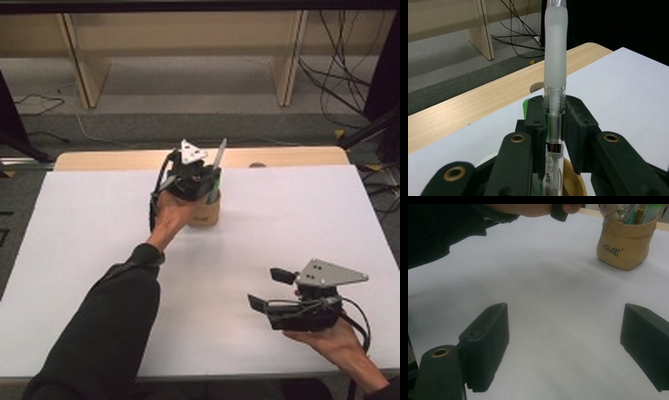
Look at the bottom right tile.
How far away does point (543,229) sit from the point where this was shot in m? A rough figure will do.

0.47 m

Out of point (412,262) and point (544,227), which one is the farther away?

point (544,227)

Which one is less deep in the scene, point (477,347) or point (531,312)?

point (477,347)

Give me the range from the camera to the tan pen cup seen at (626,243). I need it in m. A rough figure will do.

0.26 m

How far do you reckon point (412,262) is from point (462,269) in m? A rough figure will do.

0.14 m

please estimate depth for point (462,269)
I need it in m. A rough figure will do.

0.37 m

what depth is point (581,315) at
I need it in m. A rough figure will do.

0.24 m

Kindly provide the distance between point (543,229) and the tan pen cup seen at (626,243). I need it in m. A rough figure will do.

0.26 m

